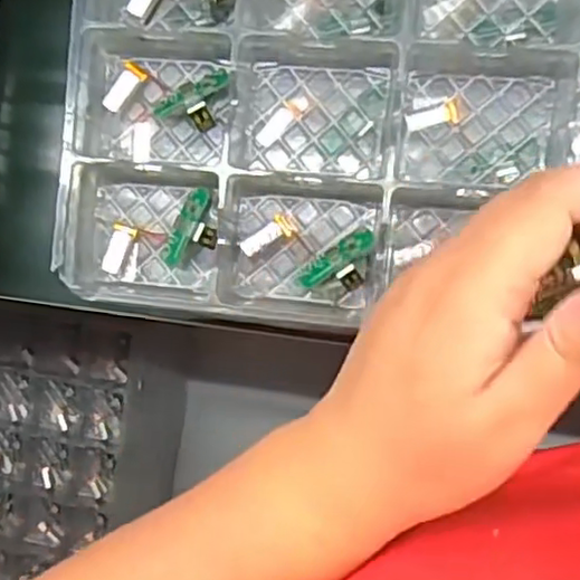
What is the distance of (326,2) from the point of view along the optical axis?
428mm

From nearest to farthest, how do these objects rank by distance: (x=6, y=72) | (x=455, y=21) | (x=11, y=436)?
(x=455, y=21) < (x=6, y=72) < (x=11, y=436)

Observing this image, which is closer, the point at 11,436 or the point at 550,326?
the point at 550,326

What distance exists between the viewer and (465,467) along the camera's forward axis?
0.708 feet

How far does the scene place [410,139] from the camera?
42.3 centimetres

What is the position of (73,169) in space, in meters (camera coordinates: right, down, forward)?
(-0.124, -0.069, 0.410)

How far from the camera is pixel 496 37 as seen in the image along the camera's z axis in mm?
416

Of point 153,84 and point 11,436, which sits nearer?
point 153,84

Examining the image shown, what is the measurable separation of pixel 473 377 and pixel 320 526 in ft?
0.236

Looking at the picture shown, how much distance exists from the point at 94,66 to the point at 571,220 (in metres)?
0.314

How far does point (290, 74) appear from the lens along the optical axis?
16.91 inches

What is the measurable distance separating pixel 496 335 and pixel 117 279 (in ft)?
0.933

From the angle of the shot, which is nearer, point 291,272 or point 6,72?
point 291,272

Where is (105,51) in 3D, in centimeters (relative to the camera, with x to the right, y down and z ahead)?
(-11.1, -14.2, 43.6)

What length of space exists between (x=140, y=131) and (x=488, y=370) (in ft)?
1.014

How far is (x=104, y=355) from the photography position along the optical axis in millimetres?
1042

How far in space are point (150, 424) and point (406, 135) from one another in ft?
2.457

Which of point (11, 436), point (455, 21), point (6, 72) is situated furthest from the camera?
point (11, 436)

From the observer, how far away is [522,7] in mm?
415

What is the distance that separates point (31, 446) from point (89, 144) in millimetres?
761

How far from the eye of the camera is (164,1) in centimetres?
43.5

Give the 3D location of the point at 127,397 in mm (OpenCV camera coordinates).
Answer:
(-233, 155, 1021)

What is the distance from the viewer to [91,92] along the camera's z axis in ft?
1.400
